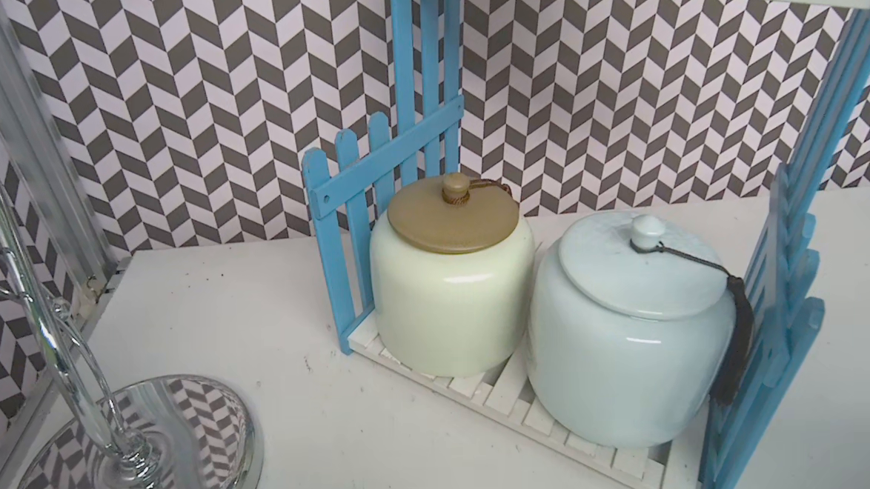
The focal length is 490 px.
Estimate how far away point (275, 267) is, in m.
0.534
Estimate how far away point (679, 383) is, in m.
0.306
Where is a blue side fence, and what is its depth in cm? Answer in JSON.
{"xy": [782, 269], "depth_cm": 27.4}
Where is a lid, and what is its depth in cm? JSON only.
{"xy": [456, 213], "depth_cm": 37.6}
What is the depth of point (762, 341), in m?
0.289
